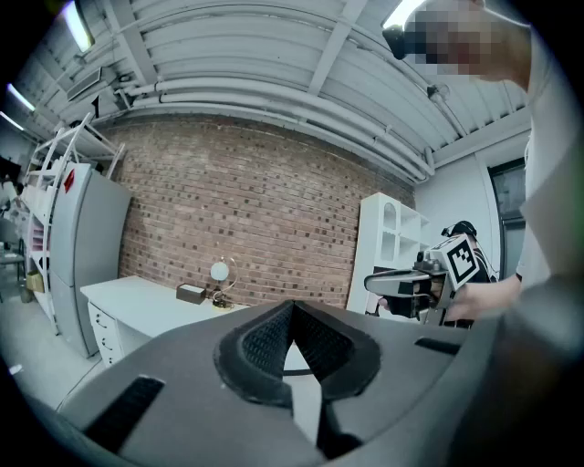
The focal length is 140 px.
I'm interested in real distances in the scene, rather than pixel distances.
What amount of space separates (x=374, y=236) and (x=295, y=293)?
85.9 cm

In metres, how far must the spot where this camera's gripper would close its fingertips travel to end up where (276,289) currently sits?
1.123

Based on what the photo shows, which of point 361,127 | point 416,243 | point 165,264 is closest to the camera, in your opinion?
point 165,264

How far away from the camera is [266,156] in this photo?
1222mm

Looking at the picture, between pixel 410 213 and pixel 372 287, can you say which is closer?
pixel 372 287

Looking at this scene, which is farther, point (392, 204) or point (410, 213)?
point (410, 213)

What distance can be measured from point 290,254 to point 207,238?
71.8 cm

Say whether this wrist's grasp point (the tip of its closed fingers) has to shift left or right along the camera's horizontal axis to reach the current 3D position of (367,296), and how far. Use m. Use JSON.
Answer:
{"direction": "right", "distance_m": 0.609}

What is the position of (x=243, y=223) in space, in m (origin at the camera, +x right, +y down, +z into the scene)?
(-0.418, -0.086, 1.119)

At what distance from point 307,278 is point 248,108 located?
1.734 meters

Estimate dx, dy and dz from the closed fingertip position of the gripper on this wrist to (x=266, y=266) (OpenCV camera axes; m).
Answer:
(-0.227, 0.232, 1.023)

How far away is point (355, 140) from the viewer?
131.3 centimetres

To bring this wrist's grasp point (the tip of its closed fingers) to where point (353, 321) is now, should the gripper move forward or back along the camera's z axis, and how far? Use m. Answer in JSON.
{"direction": "back", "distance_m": 0.043}

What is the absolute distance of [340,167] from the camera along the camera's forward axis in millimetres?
1426

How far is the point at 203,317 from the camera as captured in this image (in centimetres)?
70.0

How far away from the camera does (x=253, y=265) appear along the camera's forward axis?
43.56 inches

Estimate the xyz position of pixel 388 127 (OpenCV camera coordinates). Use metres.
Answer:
(0.978, -1.089, 1.032)

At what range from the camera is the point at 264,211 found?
1.171m

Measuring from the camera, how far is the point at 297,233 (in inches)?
48.16

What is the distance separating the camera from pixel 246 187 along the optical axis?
115.1 cm

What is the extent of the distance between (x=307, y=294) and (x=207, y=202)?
1.204m

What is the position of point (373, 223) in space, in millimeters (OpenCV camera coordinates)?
(729, -92, 1136)

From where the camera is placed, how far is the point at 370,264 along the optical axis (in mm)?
1072

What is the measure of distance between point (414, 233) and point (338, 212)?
93.8 centimetres

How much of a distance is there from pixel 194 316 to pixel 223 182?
3.473 ft

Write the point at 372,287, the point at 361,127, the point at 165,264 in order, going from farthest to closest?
the point at 361,127 > the point at 165,264 > the point at 372,287
